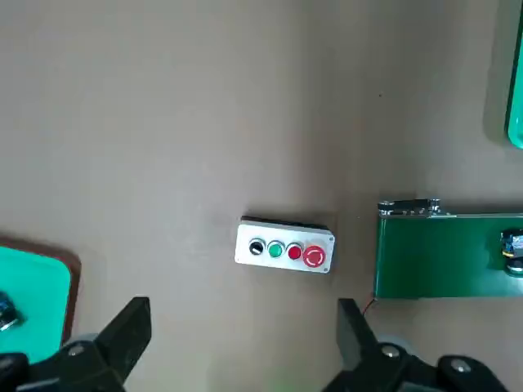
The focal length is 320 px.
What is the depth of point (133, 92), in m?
0.570
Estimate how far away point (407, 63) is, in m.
0.567
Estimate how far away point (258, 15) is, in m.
0.550
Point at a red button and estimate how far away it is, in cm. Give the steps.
Position in the image: (313, 255)
Edges: (303, 256), (324, 256)
Span in the image = 324 - 303 = 21 px
Actual span ≈ 3.6 cm
Distance from the camera = focal length * actual span / span in the image = 320 * 3.6 / 21 = 54.9 cm
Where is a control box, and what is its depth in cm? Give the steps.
Position in the image: (288, 245)
Edges: (237, 239), (333, 251)
Span in the image = sqrt((333 - 237)^2 + (251 - 239)^2) = 97 px
Actual span ≈ 16.9 cm
Distance from the camera = focal length * actual span / span in the image = 320 * 16.9 / 97 = 55.8 cm
